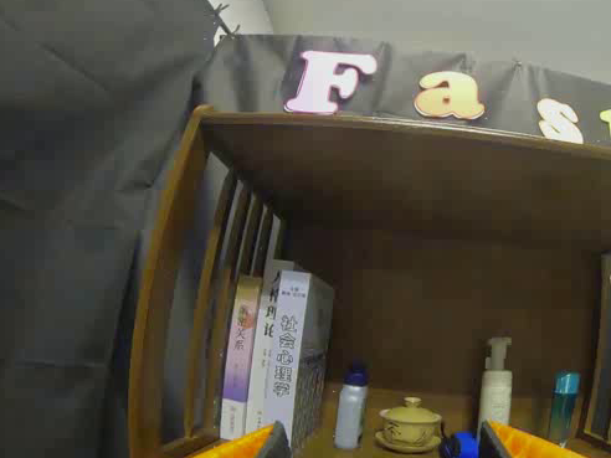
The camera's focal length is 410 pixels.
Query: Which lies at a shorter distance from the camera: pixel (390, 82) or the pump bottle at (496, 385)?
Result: The nearer one is the pump bottle at (496, 385).
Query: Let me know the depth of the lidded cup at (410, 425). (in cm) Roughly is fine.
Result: Depth: 44 cm.
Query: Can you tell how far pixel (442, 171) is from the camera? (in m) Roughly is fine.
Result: Roughly 0.39 m from the viewpoint.
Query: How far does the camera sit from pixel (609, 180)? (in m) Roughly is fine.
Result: Pixel (609, 180) sits about 0.32 m away.
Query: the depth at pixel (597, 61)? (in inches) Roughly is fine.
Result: That's 55 in.
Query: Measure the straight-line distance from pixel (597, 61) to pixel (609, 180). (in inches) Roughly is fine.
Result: Best guess: 69 in.
